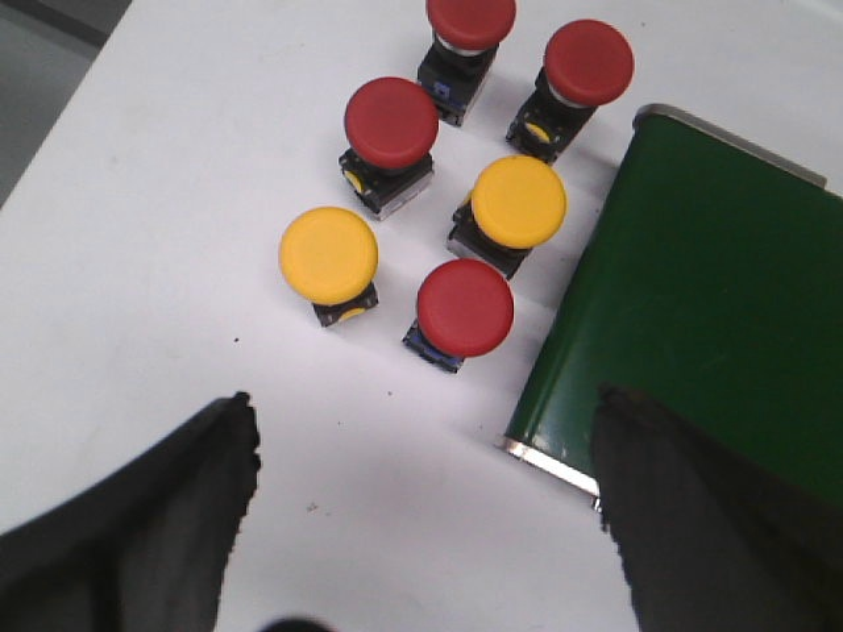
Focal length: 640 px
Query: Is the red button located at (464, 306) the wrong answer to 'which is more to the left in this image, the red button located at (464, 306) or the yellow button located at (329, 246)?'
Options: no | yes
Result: yes
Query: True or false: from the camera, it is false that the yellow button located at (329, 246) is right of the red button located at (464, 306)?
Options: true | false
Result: true
